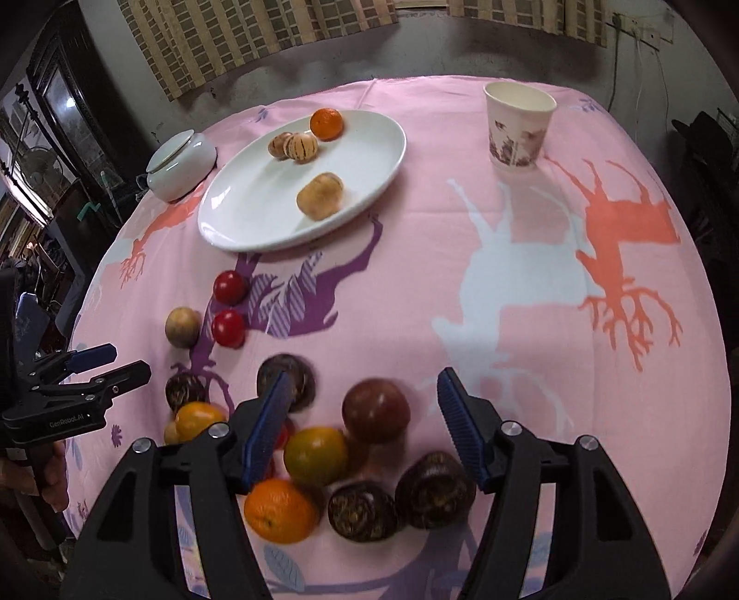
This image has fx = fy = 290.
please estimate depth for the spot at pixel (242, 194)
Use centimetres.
32.5 centimetres
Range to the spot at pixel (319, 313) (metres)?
0.219 metres
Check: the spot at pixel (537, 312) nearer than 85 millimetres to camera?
No
